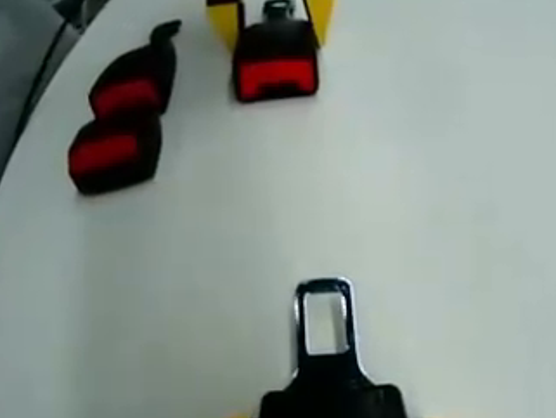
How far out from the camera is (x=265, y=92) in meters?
0.21

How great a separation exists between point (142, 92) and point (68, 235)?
0.309ft

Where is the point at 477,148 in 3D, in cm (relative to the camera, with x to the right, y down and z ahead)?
(10.9, -3.7, 18.2)

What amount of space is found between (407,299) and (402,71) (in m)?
0.16

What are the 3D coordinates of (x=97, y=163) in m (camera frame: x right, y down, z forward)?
(-0.097, -0.027, 0.181)

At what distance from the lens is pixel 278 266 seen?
156 millimetres

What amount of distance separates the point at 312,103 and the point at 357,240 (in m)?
0.10

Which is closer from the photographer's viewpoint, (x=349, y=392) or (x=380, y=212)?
(x=349, y=392)

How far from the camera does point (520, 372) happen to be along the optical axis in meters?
0.11

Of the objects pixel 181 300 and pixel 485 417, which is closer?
pixel 485 417

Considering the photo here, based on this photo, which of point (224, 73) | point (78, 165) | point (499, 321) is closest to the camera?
point (499, 321)

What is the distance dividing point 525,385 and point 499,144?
0.14m

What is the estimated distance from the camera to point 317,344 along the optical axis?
0.437ft

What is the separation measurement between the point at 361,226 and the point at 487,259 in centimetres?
6.0

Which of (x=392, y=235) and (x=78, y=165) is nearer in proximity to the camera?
(x=392, y=235)

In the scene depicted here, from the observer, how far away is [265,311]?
0.14 meters

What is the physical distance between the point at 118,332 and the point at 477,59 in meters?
0.29

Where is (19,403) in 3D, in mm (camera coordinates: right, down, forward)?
(-135, 88, 131)

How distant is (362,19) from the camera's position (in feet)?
0.92

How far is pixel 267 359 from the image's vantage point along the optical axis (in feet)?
0.43

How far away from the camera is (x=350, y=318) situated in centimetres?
13.4

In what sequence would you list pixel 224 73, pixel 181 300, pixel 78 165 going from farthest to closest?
pixel 224 73
pixel 78 165
pixel 181 300

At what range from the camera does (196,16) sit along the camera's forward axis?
12.71 inches
